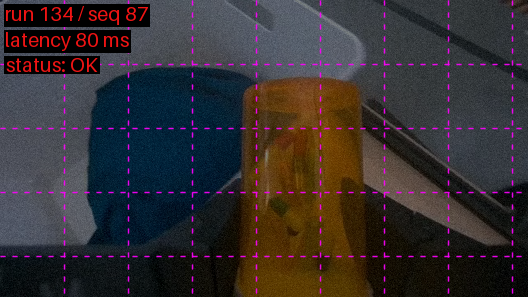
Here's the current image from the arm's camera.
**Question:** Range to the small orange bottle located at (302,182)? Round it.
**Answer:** 8cm

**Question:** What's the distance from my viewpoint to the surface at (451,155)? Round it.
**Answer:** 38cm

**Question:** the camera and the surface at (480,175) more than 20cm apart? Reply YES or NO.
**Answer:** YES

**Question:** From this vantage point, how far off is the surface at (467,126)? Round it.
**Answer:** 40cm

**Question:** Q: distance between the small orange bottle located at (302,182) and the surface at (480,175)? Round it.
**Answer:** 40cm

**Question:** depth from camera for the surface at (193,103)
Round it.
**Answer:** 32cm

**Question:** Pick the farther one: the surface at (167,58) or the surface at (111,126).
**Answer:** the surface at (167,58)

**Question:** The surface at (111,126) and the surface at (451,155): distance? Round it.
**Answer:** 46cm

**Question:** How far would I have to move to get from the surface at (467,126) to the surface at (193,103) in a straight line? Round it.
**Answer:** 40cm

